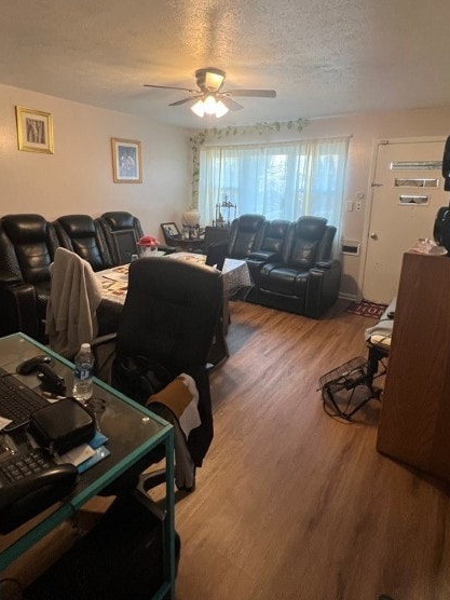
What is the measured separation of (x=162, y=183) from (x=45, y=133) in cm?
181

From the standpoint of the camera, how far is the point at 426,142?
11.2 ft

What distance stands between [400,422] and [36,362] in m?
1.87

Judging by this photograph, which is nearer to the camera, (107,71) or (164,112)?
(107,71)

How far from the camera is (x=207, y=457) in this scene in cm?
200

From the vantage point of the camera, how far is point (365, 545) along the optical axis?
1.57 meters

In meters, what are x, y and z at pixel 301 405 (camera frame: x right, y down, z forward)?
(0.54, 0.71, 2.43)

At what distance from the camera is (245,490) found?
1807 millimetres

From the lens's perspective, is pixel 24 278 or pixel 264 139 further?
pixel 264 139

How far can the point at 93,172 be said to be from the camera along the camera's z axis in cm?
400

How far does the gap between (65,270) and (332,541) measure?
2.07 metres

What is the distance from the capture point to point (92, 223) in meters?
3.93

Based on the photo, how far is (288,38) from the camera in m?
1.86

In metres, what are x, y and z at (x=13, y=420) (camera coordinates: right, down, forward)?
(-0.69, 0.38, 1.14)

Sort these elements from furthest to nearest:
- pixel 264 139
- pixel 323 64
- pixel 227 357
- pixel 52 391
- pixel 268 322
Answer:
1. pixel 264 139
2. pixel 268 322
3. pixel 227 357
4. pixel 323 64
5. pixel 52 391

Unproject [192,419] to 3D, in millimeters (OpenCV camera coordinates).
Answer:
(-129, 459, 1395)

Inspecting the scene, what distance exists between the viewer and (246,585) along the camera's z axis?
4.69 ft

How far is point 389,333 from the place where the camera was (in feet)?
7.36

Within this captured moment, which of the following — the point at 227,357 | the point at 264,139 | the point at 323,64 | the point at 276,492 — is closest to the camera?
the point at 276,492

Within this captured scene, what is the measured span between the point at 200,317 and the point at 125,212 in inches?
139

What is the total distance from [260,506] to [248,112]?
13.1 feet

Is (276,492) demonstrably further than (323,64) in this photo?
No

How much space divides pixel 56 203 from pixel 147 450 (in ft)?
11.7
